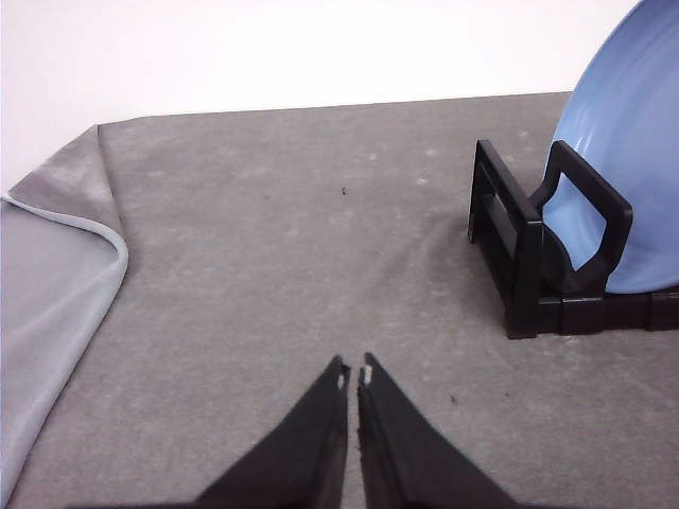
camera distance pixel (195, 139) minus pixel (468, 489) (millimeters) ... 553
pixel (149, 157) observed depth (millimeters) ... 583
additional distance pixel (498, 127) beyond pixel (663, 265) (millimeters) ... 321
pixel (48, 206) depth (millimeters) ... 483
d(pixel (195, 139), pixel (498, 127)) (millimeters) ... 380
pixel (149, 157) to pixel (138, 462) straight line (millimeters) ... 434
